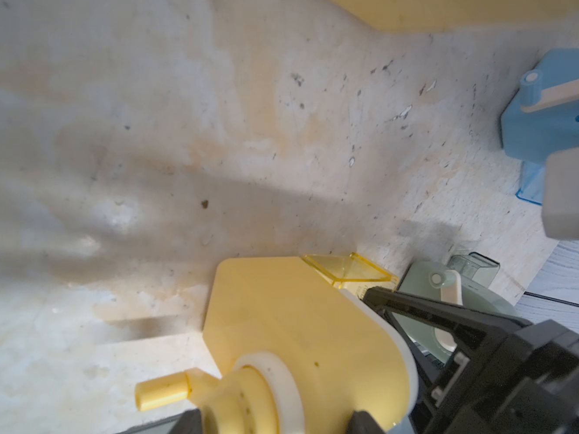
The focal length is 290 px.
Along the tool axis, the yellow pencil sharpener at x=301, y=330 sits beyond the tool tip by two centimetres.
In this image, the yellow pencil sharpener sits on the gripper's right.
